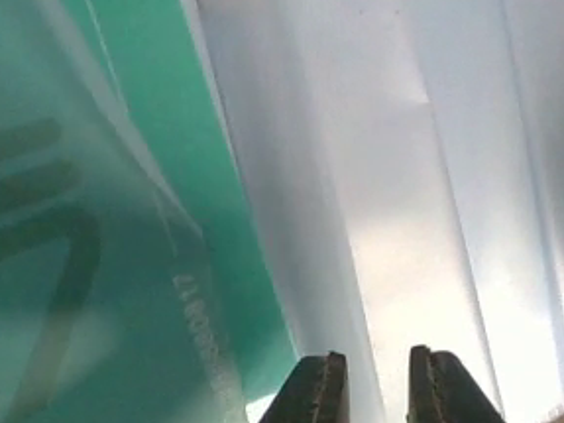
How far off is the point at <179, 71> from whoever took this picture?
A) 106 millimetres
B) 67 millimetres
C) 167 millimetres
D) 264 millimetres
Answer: A) 106 millimetres
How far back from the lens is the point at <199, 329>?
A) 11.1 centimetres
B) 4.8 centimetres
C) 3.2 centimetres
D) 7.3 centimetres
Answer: A) 11.1 centimetres
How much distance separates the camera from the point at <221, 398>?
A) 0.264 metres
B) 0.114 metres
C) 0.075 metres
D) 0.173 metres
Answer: B) 0.114 metres
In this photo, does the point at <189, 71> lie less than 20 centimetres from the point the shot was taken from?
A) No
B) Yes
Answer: B) Yes
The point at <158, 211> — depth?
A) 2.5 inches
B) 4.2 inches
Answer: B) 4.2 inches
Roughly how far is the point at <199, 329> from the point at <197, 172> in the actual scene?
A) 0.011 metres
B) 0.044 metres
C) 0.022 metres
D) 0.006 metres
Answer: C) 0.022 metres
